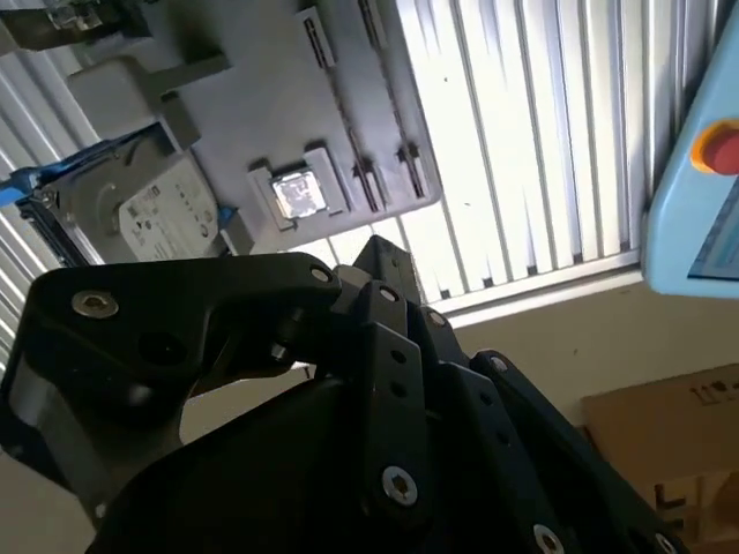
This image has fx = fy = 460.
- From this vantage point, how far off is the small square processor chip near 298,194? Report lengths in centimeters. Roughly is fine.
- ~35 cm
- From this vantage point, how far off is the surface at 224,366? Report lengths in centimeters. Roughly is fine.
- ~10 cm
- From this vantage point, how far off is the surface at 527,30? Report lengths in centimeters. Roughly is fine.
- ~31 cm
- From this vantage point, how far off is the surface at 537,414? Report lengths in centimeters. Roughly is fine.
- ~10 cm
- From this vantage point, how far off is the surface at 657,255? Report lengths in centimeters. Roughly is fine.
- ~36 cm
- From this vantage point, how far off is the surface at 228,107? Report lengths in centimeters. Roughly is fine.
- ~33 cm
